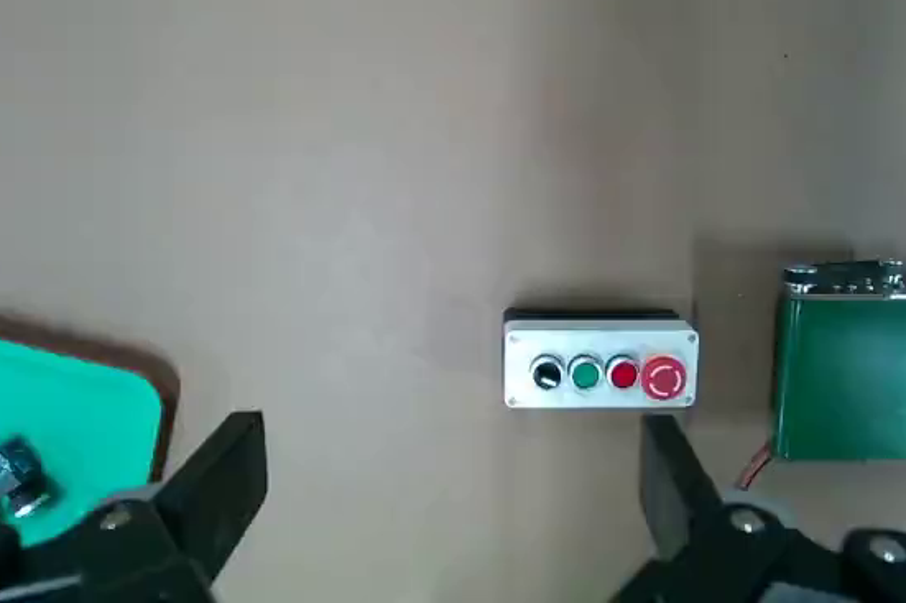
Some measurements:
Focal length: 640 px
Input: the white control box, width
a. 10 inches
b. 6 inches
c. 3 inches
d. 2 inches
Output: c.
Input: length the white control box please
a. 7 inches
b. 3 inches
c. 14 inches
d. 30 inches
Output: a.
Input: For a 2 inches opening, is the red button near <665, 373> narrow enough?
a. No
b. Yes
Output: b.
